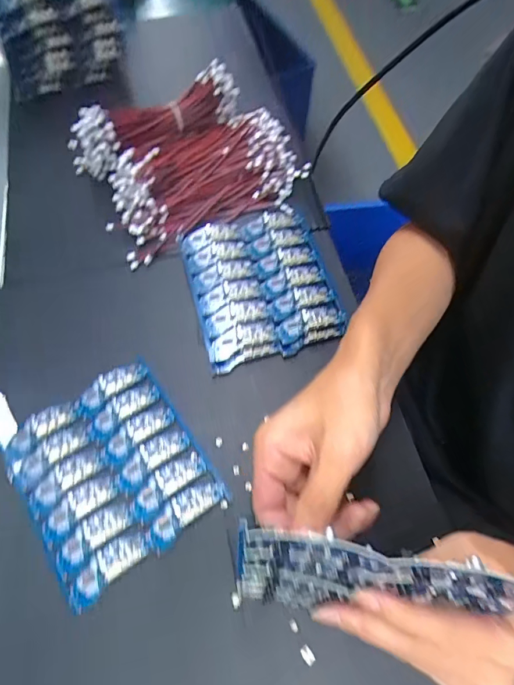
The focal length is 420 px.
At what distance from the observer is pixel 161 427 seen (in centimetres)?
36.7

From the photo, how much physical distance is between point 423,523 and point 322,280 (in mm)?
288

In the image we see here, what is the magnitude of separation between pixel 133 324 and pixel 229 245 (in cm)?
14.0

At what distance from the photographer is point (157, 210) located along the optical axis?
468 millimetres

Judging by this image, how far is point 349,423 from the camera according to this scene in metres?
0.24

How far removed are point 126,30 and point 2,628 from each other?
625 mm

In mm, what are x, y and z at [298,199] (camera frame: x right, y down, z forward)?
(47, -164, 482)

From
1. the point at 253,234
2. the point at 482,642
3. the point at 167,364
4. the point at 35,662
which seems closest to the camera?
the point at 482,642

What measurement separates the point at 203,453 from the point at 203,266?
0.19 meters

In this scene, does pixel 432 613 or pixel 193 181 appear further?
pixel 193 181

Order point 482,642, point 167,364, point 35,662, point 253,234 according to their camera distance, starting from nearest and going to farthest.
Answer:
point 482,642 < point 35,662 < point 253,234 < point 167,364

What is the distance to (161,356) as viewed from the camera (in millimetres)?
499

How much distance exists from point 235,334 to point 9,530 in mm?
251

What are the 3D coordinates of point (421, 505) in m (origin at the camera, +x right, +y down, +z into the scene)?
(0.183, 0.181, 0.468)

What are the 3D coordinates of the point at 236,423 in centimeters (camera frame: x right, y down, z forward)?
(-2.6, 10.0, 52.3)

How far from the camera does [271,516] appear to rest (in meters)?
0.24

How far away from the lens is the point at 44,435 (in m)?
0.36

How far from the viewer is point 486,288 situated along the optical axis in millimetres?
346

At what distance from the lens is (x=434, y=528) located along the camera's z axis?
1.505 feet

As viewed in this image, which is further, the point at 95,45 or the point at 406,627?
the point at 95,45

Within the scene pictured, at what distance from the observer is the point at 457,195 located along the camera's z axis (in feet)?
1.08

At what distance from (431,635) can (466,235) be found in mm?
276
